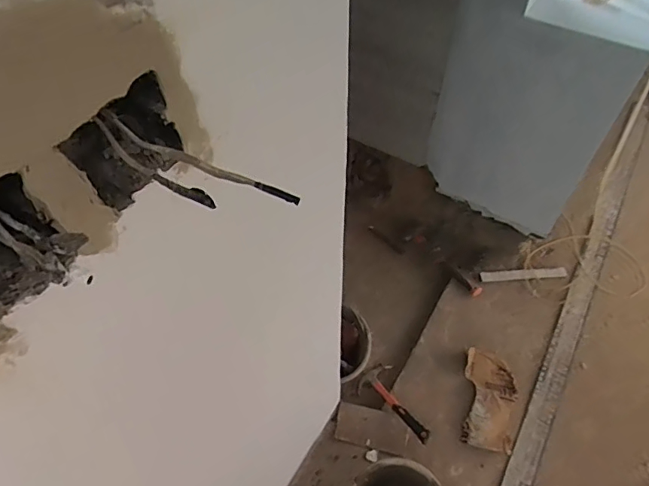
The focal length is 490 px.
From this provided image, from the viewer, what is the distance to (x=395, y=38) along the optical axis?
1381 mm

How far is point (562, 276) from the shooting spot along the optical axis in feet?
5.543

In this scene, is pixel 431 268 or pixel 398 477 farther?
pixel 431 268

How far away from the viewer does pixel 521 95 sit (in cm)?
119.5

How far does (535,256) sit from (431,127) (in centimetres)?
61.7

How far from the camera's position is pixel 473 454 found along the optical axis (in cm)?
134.8

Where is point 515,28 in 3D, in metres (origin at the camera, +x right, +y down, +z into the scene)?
(0.446, -0.502, 1.147)

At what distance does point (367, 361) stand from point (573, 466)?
643mm

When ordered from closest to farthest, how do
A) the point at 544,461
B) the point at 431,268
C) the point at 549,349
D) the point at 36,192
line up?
1. the point at 36,192
2. the point at 544,461
3. the point at 549,349
4. the point at 431,268

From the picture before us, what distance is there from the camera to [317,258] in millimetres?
1021

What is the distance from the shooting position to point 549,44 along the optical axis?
1.089 meters

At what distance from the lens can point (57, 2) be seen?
0.648ft

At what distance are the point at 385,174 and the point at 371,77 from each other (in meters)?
0.325

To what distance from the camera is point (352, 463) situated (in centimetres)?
134.3

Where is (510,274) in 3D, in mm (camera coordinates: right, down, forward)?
(629, 108, 1664)

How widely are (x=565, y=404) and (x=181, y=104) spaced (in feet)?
5.049

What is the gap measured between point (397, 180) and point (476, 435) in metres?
0.838

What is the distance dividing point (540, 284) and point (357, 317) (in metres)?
0.675

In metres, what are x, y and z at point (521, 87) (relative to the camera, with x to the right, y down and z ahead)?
(0.475, -0.375, 1.183)

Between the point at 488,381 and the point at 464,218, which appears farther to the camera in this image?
the point at 464,218

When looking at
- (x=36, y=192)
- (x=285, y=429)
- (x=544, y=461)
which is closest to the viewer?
(x=36, y=192)

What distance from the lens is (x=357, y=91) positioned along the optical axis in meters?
1.588

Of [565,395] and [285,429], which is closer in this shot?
[285,429]
